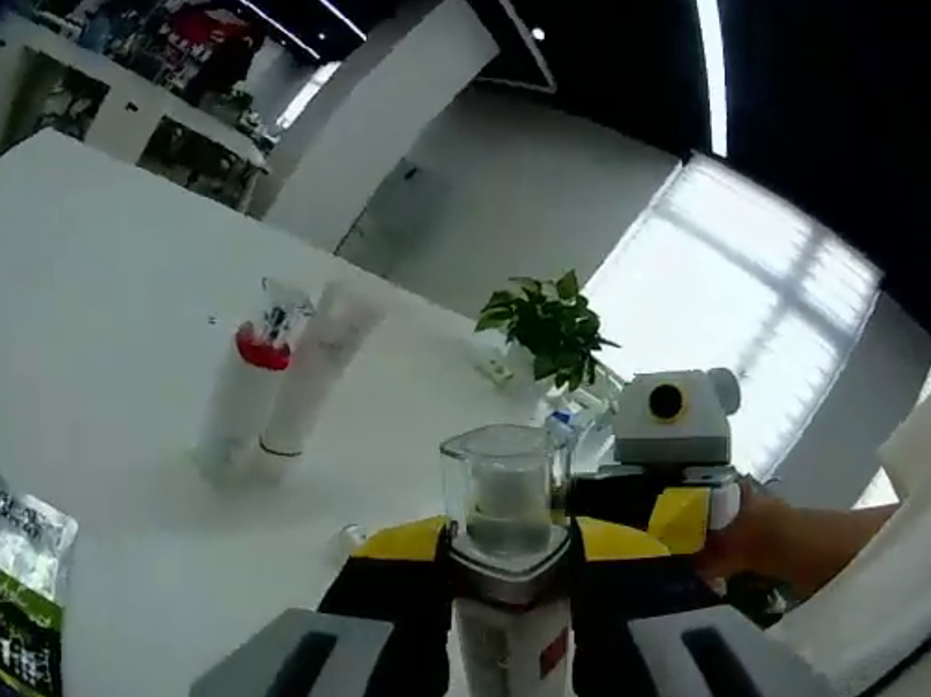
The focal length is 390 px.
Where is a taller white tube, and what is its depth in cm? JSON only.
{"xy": [314, 372], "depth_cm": 27.1}
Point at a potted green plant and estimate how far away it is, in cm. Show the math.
Location: (547, 326)
Endpoints: (507, 286), (597, 359)
Size in pixels = √((597 − 507)² + (359 − 286)²) = 116 px
True size ≈ 33.7 cm
Distance = focal length × true size / size in pixels = 390 × 33.7 / 116 = 113.3 cm
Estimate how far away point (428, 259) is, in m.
3.078
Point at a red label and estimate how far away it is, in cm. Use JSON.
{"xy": [552, 653], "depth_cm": 9.7}
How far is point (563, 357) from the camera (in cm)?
103.6
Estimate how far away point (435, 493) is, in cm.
44.4
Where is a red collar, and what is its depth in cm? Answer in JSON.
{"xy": [264, 355], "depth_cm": 22.1}
